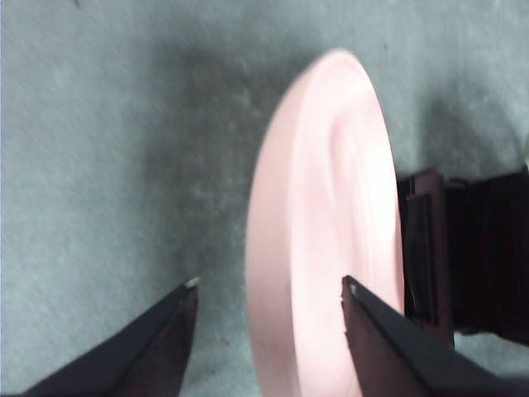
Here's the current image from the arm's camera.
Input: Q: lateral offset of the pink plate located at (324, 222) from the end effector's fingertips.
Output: 3.1 cm to the right
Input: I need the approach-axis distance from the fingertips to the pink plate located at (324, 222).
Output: 9.7 cm
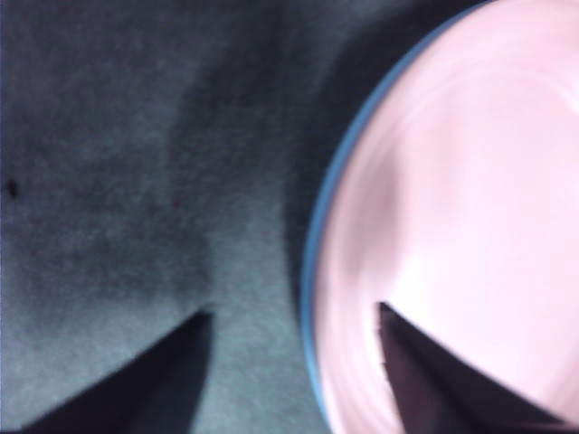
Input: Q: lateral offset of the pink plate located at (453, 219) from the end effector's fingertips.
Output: 6.2 cm to the right
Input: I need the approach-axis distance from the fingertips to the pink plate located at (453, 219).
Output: 4.8 cm
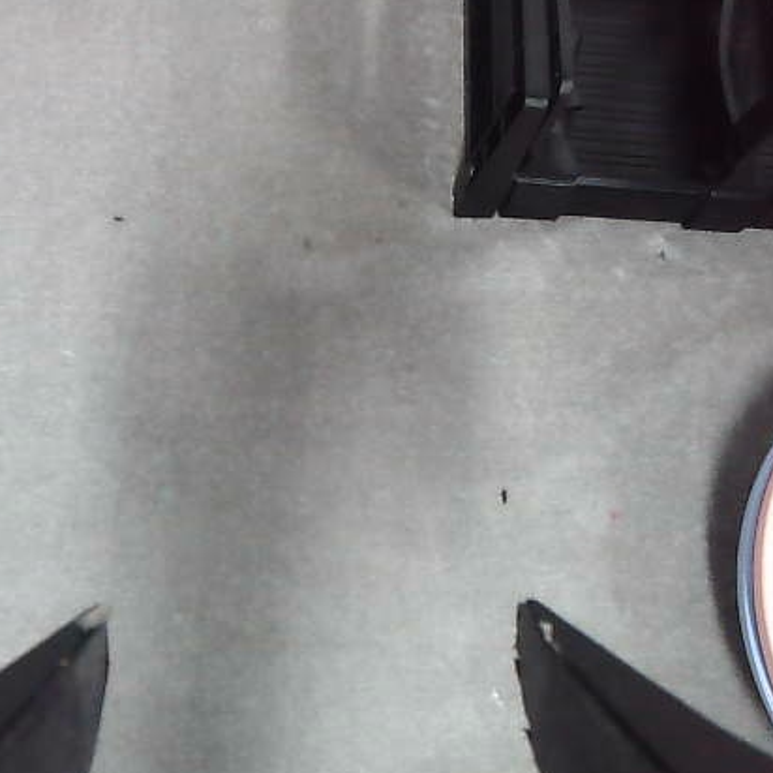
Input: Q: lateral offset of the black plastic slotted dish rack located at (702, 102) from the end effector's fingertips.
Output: 16.1 cm to the right
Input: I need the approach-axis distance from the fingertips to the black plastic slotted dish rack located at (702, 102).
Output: 27.8 cm
